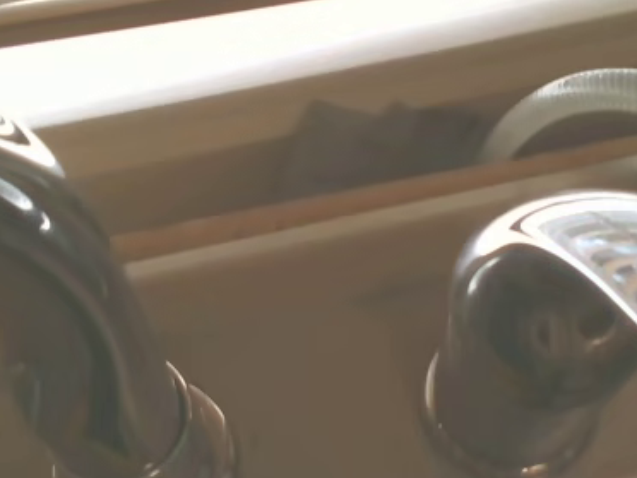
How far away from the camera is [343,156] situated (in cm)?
47.4

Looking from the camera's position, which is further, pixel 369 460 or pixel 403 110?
pixel 403 110

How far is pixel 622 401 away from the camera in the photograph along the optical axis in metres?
0.288

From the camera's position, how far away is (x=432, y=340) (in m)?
0.296

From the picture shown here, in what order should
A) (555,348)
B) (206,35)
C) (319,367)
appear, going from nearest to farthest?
1. (555,348)
2. (319,367)
3. (206,35)

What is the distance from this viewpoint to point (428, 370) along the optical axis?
28.8 centimetres

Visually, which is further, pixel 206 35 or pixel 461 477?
pixel 206 35

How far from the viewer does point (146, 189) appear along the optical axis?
0.473 m

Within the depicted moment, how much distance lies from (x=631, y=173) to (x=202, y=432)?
0.509 feet

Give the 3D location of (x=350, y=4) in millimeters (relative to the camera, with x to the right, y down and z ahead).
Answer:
(13, -95, 423)

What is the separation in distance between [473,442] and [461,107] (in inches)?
9.19

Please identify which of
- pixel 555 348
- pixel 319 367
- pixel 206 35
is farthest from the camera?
pixel 206 35

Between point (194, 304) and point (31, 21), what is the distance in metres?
0.149

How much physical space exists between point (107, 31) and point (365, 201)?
128 mm

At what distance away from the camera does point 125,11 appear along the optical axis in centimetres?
39.4

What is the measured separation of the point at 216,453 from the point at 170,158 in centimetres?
21.4

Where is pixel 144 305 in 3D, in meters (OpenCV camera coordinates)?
(-0.051, 0.020, 0.299)

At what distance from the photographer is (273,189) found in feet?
1.606

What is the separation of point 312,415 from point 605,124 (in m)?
0.143

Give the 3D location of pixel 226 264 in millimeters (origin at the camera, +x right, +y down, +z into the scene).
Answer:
(-27, 8, 304)

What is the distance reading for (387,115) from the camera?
46.9 cm

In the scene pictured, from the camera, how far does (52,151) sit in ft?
1.452

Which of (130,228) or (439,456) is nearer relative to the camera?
(439,456)
